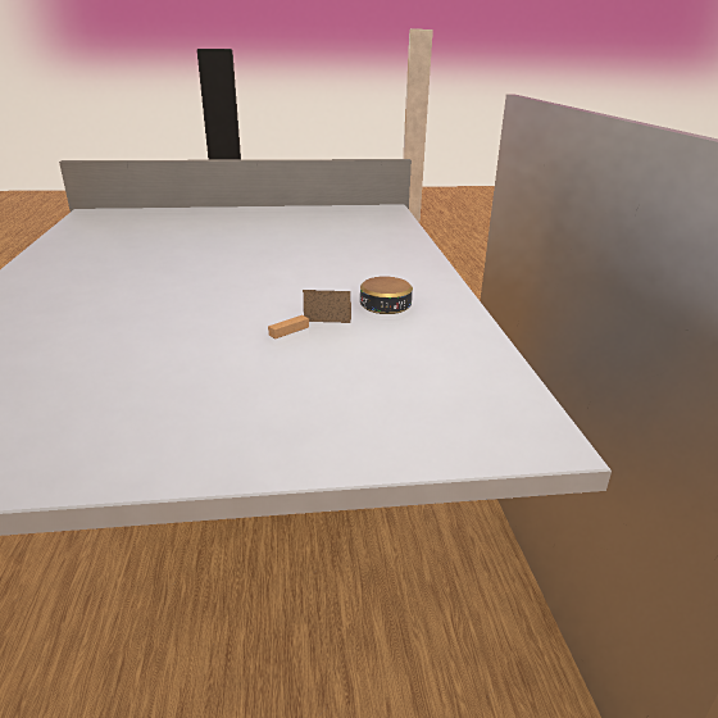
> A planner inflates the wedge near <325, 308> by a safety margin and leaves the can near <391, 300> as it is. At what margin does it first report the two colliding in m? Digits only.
0.036
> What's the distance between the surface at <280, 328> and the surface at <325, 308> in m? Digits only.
0.083
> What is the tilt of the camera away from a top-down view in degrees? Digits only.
61
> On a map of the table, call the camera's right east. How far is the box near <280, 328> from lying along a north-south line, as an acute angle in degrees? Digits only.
48
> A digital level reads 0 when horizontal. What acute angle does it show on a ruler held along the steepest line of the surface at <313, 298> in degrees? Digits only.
90
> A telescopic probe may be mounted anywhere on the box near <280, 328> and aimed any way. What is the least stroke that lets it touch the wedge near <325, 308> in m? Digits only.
0.010
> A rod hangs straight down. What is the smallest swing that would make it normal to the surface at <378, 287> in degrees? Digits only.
2
